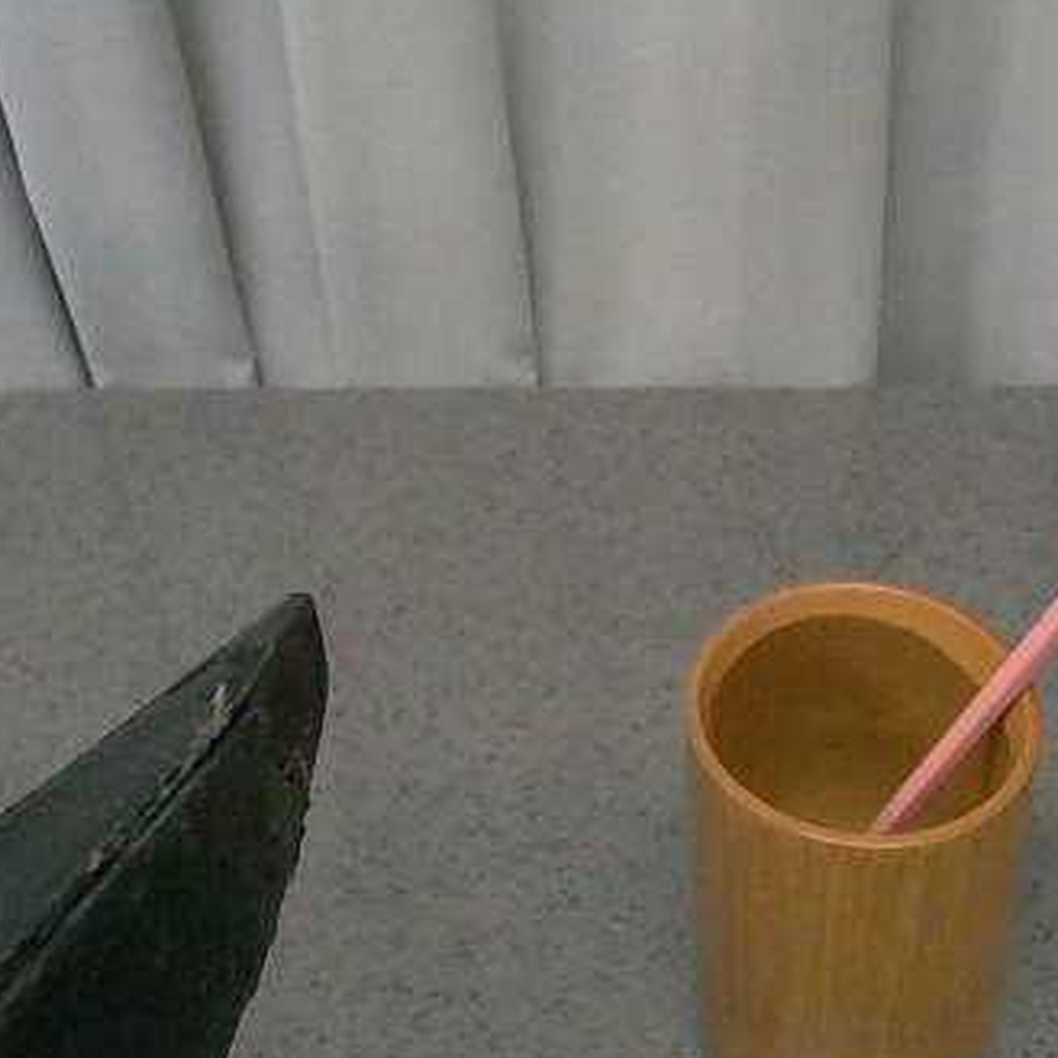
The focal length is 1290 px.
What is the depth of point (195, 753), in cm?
7.9
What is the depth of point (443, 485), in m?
0.574
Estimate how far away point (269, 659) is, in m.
0.089
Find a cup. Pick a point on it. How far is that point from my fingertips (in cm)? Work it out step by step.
Where the fingertips would meet: at (824, 630), depth ≈ 10.0 cm
Cup: at (846, 940), depth ≈ 28.3 cm
Forward = object depth - fingertip depth = 28.3 - 10.0 = 18.3 cm
Right of the fingertips ≈ 1.9 cm
Down from the fingertips ≈ 11.0 cm
Distance = sqrt(forward^2 + right^2 + down^2) = sqrt(18.3^2 + 1.9^2 + 11.0^2) = 21.4 cm
